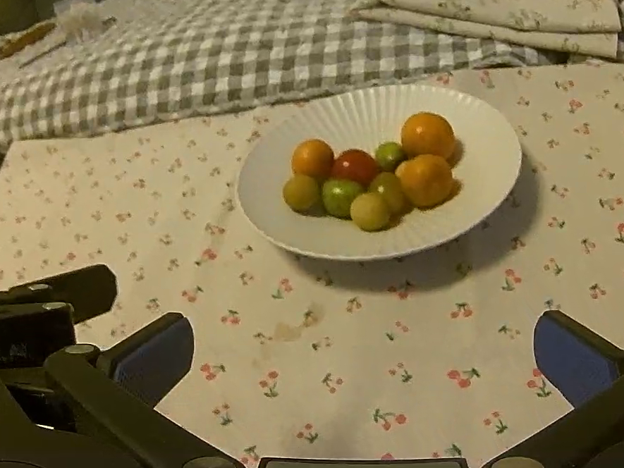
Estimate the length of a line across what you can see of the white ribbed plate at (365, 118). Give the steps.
Actual size ≈ 20.9 cm
Edge pixels: (237, 198), (520, 147)
Size in the image = sqrt((520 - 237)^2 + (198 - 147)^2) = 288 px
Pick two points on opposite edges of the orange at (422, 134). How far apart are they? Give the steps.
Actual size ≈ 4.1 cm
Edge pixels: (400, 133), (454, 137)
Size in the image = sqrt((454 - 400)^2 + (137 - 133)^2) = 54 px
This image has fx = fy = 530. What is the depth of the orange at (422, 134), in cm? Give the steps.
Depth = focal length * actual size / size in the image = 530 * 4.1 / 54 = 40.2 cm
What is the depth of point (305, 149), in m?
0.40
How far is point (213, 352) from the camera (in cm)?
32.0
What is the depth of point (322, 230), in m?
0.36
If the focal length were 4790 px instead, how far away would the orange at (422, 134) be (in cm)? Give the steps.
Depth = focal length * actual size / size in the image = 4790 * 4.1 / 54 = 363.7 cm
